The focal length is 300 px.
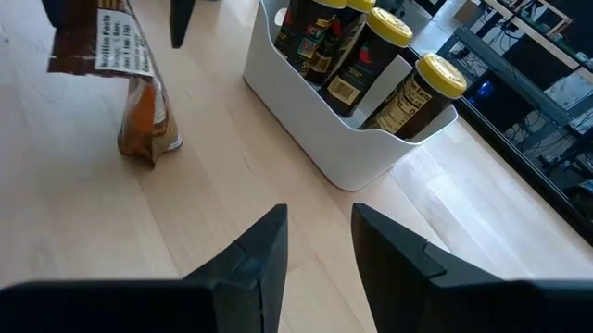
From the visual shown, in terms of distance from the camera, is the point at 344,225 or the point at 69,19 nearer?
the point at 69,19

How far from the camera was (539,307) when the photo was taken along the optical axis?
3.7 centimetres

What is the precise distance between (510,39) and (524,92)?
58.4cm

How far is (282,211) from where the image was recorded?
9.7 centimetres

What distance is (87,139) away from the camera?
209 millimetres

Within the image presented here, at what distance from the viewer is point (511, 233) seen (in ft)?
1.193

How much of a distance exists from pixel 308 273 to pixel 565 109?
3.597 metres

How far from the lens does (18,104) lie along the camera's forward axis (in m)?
0.203

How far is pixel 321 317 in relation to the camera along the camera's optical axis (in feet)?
0.661

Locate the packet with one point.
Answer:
(139, 102)

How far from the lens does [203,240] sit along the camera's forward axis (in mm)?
200

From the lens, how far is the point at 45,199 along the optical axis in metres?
0.176

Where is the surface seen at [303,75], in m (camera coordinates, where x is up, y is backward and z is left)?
(0.097, -0.321, -0.008)

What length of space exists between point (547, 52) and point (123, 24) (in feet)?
11.116

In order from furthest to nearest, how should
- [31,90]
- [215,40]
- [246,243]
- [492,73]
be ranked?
[492,73] → [215,40] → [31,90] → [246,243]

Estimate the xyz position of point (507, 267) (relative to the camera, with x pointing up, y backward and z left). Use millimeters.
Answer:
(-109, -318, -226)

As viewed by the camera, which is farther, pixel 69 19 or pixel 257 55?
pixel 257 55

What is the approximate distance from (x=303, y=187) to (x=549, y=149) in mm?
3582
